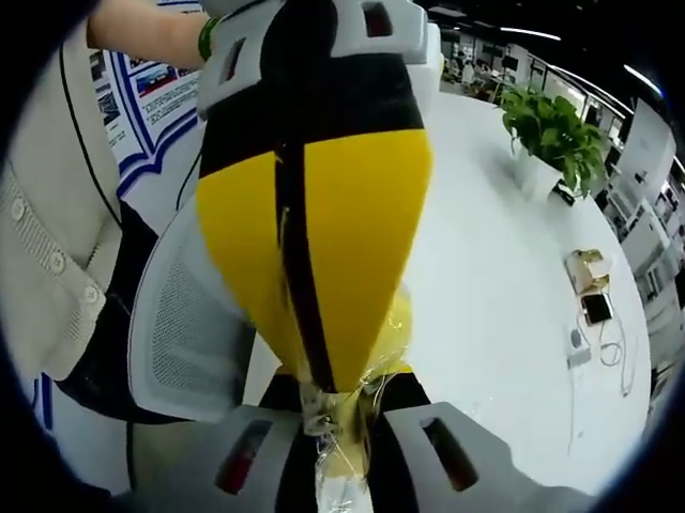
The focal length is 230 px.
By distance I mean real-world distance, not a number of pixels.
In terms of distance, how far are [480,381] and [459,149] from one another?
0.698m

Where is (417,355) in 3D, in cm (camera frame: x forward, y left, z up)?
(28.5, -10.5, -14.5)

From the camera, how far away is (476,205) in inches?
18.17

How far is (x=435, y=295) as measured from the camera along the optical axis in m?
0.339

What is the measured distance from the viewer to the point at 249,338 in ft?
1.092

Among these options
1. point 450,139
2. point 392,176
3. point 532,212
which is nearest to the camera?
point 392,176

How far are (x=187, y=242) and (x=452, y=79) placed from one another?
20.134 feet

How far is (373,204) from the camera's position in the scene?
0.139ft

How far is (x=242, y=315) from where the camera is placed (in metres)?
0.345

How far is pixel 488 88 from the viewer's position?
322.1cm

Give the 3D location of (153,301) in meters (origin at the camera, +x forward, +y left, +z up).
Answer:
(0.210, 0.247, -0.063)

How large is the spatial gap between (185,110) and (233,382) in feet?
6.286

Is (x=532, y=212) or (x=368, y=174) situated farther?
(x=532, y=212)

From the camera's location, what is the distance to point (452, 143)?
66.1 cm

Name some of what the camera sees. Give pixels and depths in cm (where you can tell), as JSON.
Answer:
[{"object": "green plant", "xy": [551, 129]}, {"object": "big white table", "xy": [503, 278], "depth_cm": 34.3}, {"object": "yellow block", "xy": [348, 454]}]

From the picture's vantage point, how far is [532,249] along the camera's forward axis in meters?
0.376

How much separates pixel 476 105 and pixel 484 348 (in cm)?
156.7

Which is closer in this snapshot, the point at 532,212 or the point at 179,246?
the point at 179,246
